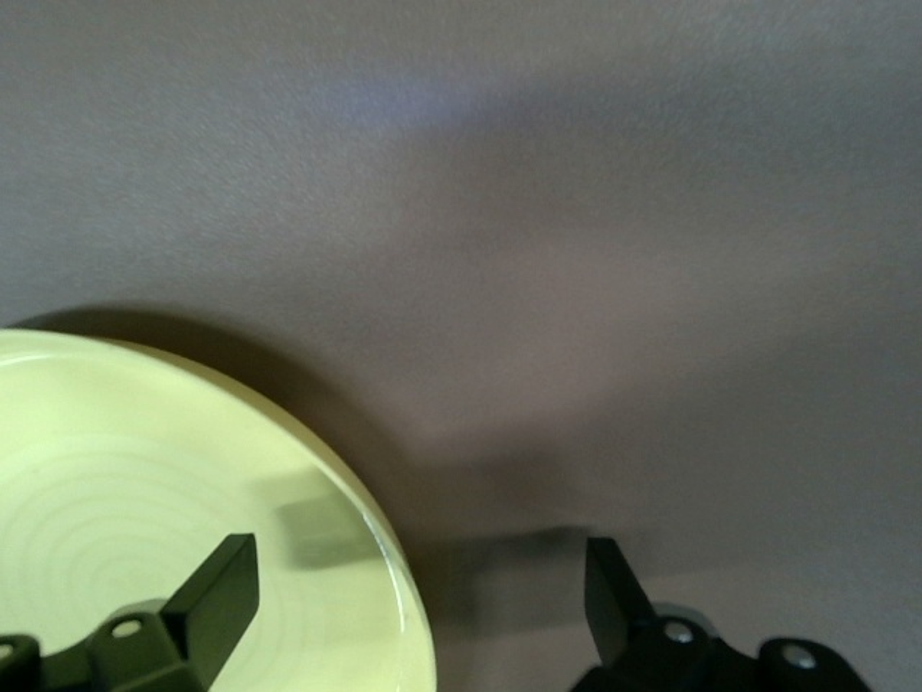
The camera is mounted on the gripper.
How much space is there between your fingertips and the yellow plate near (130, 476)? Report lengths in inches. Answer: Approximately 3 in.
